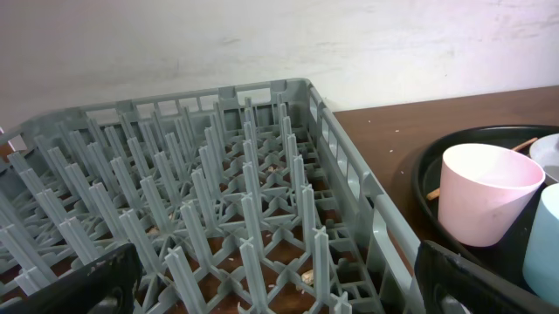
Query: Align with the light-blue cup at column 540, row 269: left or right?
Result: Right
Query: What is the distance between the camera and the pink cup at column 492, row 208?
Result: 24.3 cm
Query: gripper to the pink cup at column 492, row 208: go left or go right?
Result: Right
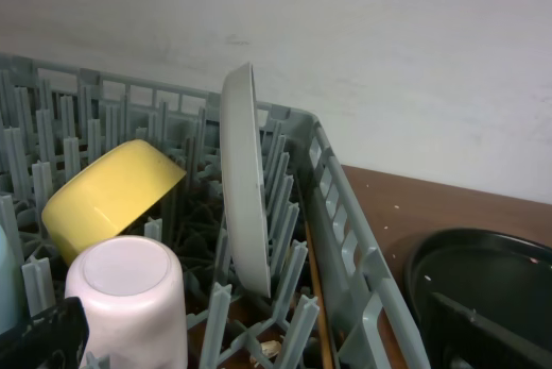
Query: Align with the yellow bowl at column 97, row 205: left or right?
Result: Left
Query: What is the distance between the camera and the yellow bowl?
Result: 24.8 cm
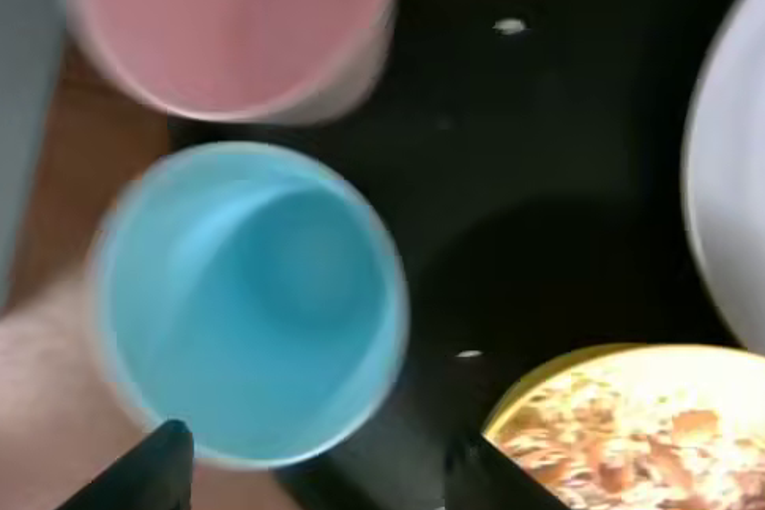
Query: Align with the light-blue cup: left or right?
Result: Left
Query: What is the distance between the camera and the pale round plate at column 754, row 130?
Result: 16.5 cm
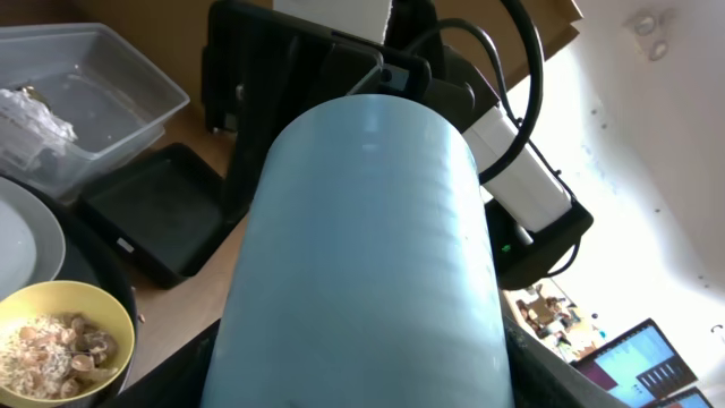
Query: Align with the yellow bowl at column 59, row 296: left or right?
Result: Left
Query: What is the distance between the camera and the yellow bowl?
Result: 37.5 cm
